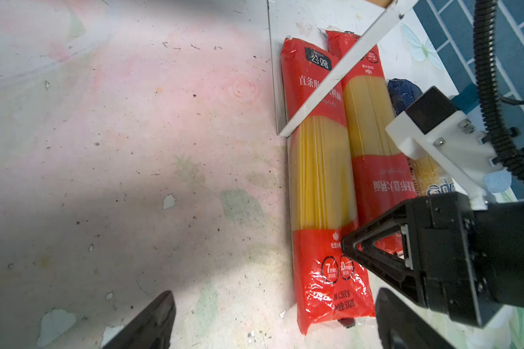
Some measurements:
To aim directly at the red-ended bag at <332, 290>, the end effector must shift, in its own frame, down.
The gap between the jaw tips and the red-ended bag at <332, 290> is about 0.111 metres.
